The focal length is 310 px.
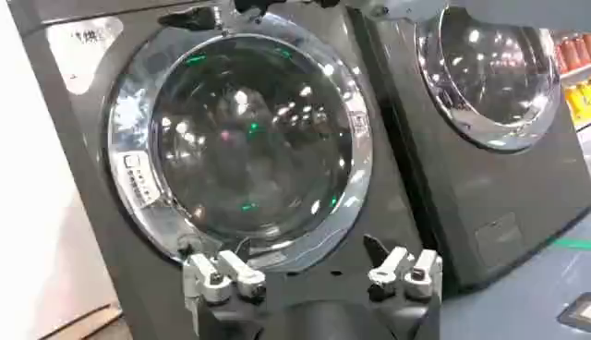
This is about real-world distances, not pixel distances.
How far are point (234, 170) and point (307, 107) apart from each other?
23.6cm

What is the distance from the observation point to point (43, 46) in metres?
0.539

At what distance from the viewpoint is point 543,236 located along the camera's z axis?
0.843 m

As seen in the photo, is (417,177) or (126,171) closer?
(126,171)

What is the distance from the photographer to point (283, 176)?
2.280 ft

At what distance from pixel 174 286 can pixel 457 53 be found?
98.7cm

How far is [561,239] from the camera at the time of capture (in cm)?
84.2

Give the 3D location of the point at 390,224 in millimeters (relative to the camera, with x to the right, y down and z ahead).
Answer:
(239, 133, 752)

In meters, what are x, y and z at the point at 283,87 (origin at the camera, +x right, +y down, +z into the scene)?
(-0.025, -0.196, 0.721)

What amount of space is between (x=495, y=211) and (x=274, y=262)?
1.972 ft

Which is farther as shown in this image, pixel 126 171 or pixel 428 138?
pixel 428 138

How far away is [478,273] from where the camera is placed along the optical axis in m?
0.741

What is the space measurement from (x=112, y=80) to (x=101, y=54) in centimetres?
5.0

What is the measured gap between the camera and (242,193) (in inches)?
26.10

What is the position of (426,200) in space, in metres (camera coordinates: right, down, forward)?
(0.335, 0.075, 0.767)

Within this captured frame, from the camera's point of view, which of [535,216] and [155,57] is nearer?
[155,57]

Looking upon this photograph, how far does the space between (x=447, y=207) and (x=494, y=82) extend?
1.532 feet

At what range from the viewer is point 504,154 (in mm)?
841

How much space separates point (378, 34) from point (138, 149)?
658 mm

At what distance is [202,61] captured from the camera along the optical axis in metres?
0.627

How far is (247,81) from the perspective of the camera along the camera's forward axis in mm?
698
